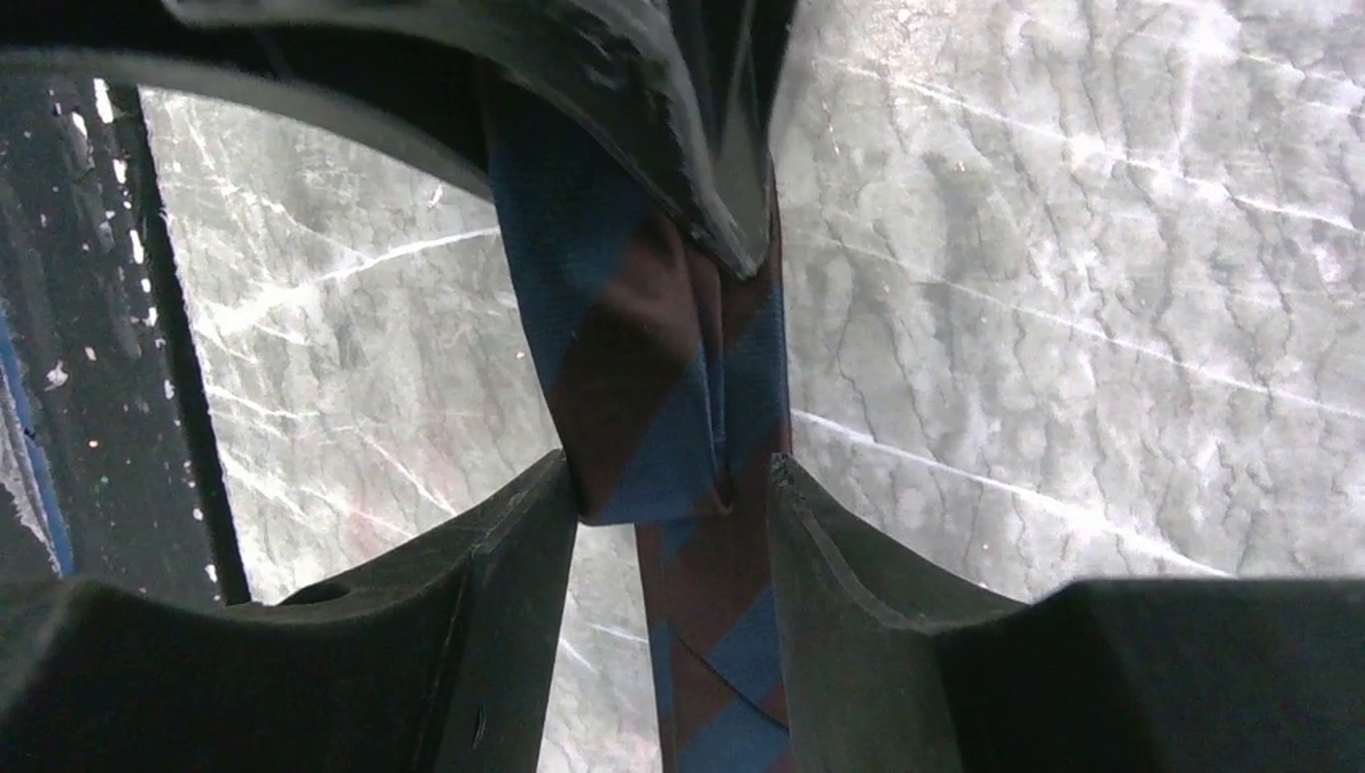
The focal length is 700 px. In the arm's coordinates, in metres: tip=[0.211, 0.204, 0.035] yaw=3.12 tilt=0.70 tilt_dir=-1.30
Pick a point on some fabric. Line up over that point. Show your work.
Fabric: at (651, 330)
Where the gripper would land: (668, 470)
Error right in the image ≈ 0.001 m
Error up in the image ≈ 0.032 m
Image right, in the arm's axes = (cos(yaw), sin(yaw)) = (cos(3.12), sin(3.12)) = (-1.000, 0.022)
Image up, in the arm's axes = (-sin(yaw), cos(yaw)) = (-0.022, -1.000)
Move = error right × image right + error up × image up = 0.001 × (-1.000, 0.022) + 0.032 × (-0.022, -1.000) = (-0.002, -0.032) m
New position = tip + move = (0.211, 0.204) + (-0.002, -0.032) = (0.209, 0.172) m
Length of the move = √((-0.002)² + (-0.032)²) = 0.032 m
Already lined up (within 0.02 m)? 0.032 ≥ 0.02, so no
